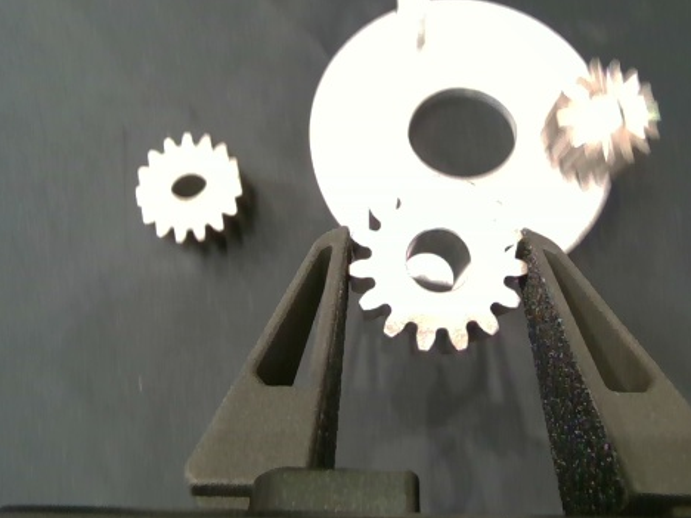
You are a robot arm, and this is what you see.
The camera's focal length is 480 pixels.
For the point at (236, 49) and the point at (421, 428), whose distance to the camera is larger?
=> the point at (236, 49)
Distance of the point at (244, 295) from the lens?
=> around 20.6 cm
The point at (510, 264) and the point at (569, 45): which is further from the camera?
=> the point at (569, 45)
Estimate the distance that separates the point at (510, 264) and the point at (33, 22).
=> around 26.2 cm
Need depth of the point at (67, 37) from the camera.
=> around 24.3 cm
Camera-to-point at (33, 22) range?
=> around 24.7 cm
